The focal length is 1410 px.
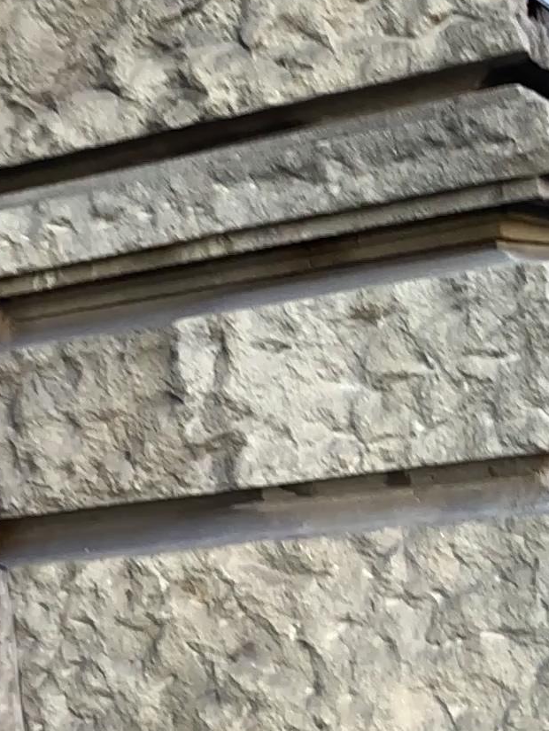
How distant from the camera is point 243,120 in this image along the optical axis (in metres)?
1.92

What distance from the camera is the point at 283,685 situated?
75.7 inches

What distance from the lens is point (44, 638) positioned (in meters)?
2.04

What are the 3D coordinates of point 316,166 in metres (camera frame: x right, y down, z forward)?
(0.06, -0.26, 1.84)

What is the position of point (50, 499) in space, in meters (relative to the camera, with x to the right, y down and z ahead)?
(-0.32, 0.19, 2.05)

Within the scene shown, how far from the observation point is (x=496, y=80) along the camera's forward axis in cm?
178

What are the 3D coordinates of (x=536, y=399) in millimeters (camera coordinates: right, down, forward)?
(328, 41, 1794)

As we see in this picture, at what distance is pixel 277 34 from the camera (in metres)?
1.88

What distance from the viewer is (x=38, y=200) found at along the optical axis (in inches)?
79.1

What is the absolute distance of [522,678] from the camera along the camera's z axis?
180cm

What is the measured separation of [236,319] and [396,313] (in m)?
0.23

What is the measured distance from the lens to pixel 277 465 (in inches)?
74.9

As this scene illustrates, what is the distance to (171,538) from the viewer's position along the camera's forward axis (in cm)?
203
